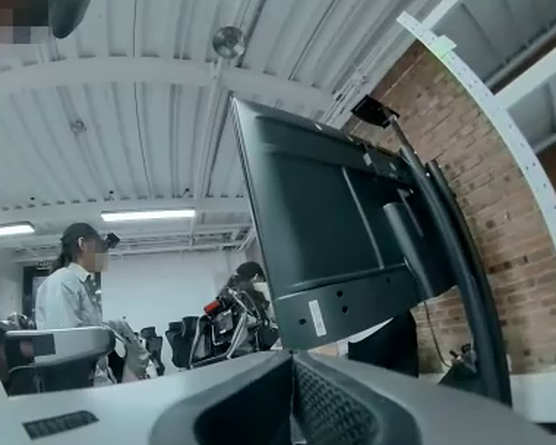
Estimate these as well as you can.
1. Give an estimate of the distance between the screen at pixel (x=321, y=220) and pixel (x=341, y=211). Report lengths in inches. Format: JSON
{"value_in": 3.1}
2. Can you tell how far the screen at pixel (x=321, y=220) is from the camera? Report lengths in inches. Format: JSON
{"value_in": 19.7}
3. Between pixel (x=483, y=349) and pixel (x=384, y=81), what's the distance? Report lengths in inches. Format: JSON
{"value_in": 72.1}
